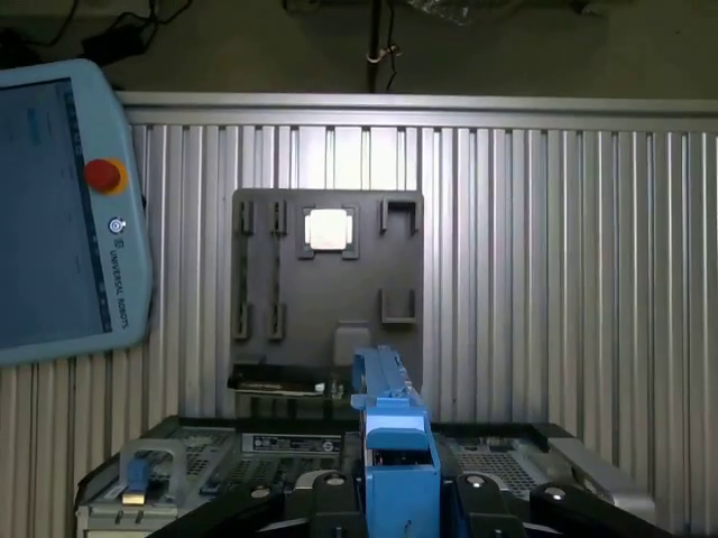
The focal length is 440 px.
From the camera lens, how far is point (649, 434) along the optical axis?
18.77 inches

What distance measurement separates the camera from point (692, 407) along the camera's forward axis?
47.8 centimetres

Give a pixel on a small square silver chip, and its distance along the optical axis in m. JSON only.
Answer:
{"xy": [328, 230], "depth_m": 0.458}

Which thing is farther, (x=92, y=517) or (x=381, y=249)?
(x=381, y=249)

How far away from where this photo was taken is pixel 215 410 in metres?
0.470

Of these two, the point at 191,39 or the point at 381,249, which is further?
the point at 191,39

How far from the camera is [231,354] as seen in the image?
46.5 cm

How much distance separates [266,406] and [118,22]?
136.4 centimetres

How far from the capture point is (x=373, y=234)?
18.54 inches

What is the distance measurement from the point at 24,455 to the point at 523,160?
2.076 feet

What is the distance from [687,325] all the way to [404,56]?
1.105m

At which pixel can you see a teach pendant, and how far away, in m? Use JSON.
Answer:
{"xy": [56, 214], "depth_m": 0.444}

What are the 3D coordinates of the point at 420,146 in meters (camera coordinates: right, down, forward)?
(0.068, -0.141, 0.485)

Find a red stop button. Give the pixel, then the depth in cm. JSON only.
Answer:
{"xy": [104, 175], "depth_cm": 42.0}

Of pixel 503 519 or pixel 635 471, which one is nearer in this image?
pixel 503 519

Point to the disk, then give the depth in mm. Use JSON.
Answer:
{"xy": [393, 430], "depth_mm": 111}

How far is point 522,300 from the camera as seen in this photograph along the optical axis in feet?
1.572

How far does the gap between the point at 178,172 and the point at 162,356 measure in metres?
0.201

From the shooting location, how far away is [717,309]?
0.484 m

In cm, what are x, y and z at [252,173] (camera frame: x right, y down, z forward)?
(-11.4, -11.0, 47.9)

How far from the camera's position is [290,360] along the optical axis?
463 millimetres
